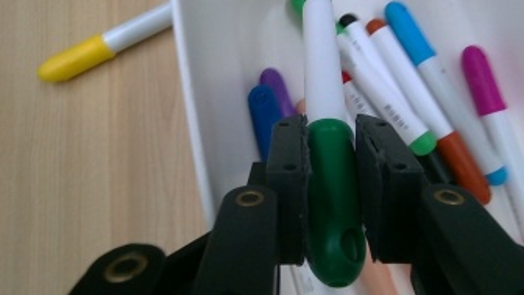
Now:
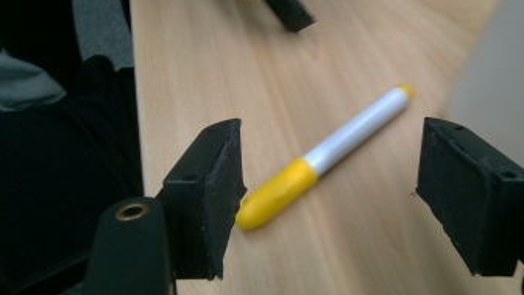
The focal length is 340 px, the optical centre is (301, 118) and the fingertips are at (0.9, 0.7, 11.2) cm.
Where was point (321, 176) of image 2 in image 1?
[120, 52]
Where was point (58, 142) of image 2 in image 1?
out of view
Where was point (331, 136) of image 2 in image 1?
[128, 22]
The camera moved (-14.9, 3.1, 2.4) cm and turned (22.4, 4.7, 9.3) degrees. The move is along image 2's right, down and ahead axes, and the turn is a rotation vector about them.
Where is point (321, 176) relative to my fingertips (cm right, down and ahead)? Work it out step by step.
In image 1: (120, 52)
Lens distortion: small
Without the rotation = (120, 52) rotated by (-22.4, -4.7, -9.3) degrees = (81, 221)
Disparity in x = 81 - 321 = -240 px
Pixels from centre = 81 - 301 = -220 px
Depth = (focal length × move right - pixels from centre × move ahead) / disparity = (340 × (-14.9) - (-220) × 2.4) / (-240) = (-5066 - (-528)) / (-240) = -4538 / (-240) = 18.9 cm
Right of the camera = (x - centre x) × depth / focal length = (321 - 301) × 18.9 / 340 = 1.1 cm
Down from the camera = (y - centre y) × depth / focal length = (176 - 118) × 18.9 / 340 = 3.2 cm
Offset = (right, down, depth) - fingertips = (1.1, 3.2, 18.9) - (0.9, 0.7, 11.2) = (0.2, 2.5, 7.7) cm
If I closed now, would that point be between the fingertips? no
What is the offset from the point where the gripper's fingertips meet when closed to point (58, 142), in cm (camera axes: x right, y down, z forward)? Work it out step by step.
In image 1: out of view, so can't triangulate
Depth by eye ≈ 23.9 cm
Right of the camera ≈ -17.3 cm
Down from the camera ≈ 1.7 cm
Offset = (right, down, depth) - fingertips = (-17.3, 1.7, 23.9) - (0.9, 0.7, 11.2) = (-18.2, 1.0, 12.7) cm
If I closed now, would that point be between the fingertips? no
